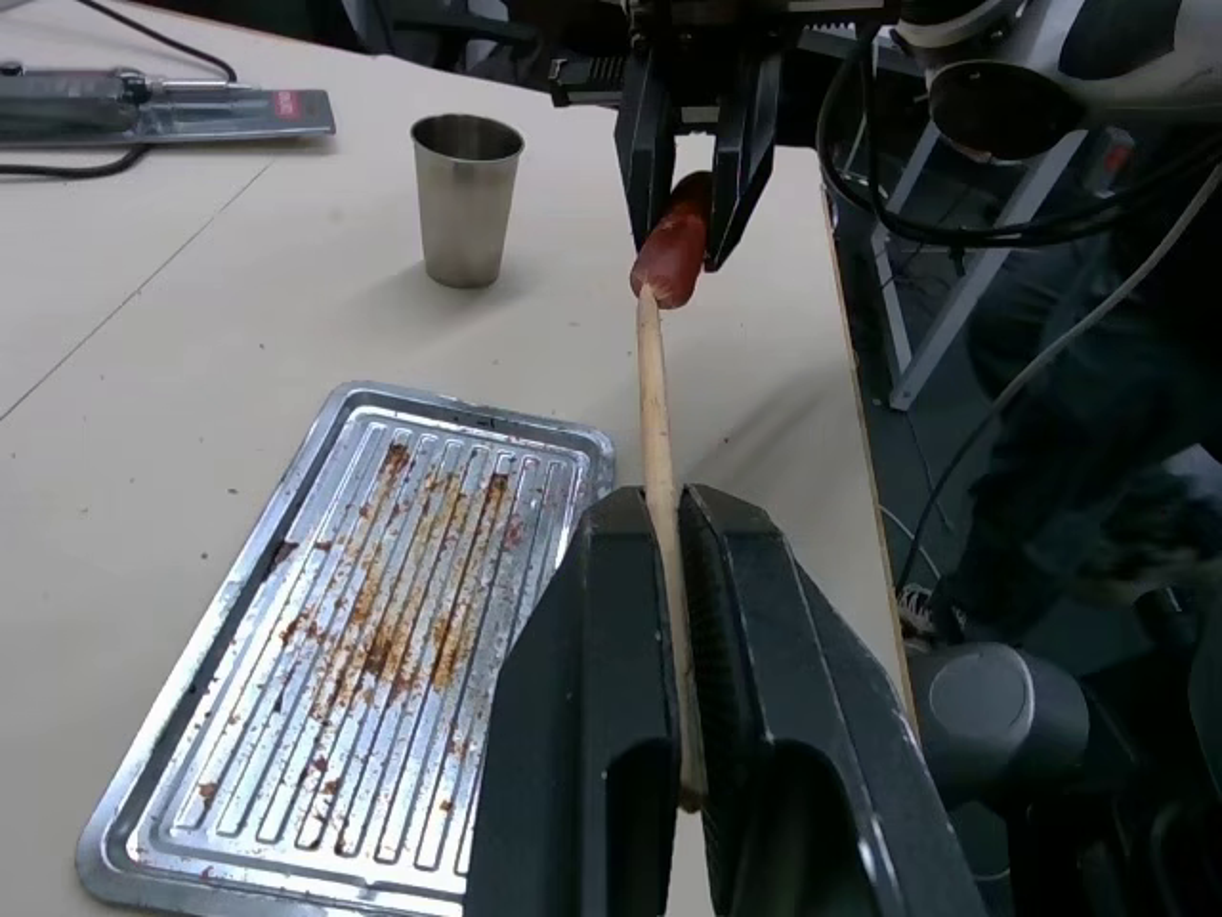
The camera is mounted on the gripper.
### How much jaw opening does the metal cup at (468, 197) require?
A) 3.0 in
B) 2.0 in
B

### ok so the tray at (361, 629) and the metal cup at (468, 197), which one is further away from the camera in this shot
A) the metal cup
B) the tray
A

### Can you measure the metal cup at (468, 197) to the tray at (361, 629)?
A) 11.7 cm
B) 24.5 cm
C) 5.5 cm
B

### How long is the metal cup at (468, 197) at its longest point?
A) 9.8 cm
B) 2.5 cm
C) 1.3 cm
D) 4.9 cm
A

